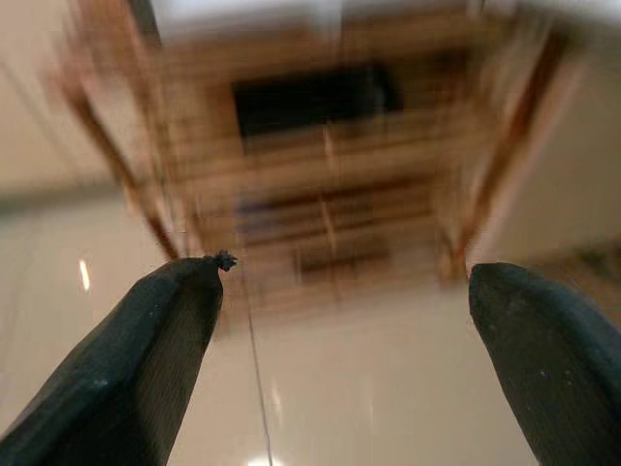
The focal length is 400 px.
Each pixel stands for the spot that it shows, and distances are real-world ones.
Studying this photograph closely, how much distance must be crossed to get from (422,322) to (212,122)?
0.611 metres

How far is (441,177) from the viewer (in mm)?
814

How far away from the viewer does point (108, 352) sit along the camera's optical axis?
60 millimetres

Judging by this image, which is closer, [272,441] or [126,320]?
[126,320]

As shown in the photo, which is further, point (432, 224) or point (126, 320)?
point (432, 224)

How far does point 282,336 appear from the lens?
2.901 ft

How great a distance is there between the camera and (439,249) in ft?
3.132

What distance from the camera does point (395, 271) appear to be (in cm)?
95.1

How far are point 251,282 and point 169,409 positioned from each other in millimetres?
890

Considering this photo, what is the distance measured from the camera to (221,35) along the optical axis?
43.8 cm

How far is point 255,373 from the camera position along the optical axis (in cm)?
84.6

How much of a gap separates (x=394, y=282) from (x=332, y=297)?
0.154 meters

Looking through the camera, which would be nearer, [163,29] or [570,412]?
[570,412]

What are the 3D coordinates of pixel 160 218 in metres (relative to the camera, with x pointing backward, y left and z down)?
(-0.667, 0.261, -0.024)

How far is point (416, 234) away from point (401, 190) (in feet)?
0.503

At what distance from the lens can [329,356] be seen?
2.804ft

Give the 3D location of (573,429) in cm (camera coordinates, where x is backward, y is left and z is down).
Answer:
(-6.4, -4.2, 3.2)
